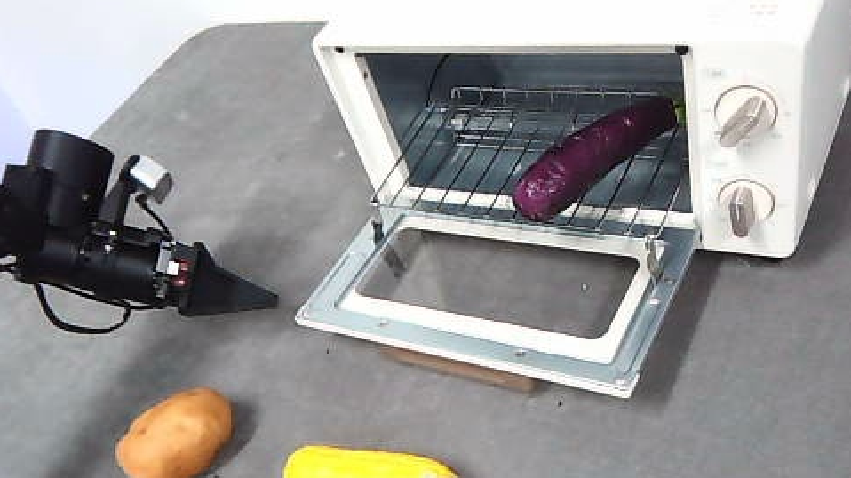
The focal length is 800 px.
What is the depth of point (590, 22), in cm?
52.2
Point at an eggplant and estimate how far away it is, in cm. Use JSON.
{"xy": [588, 157], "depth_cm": 57.4}
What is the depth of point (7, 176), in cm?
59.7
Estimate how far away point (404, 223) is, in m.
0.707
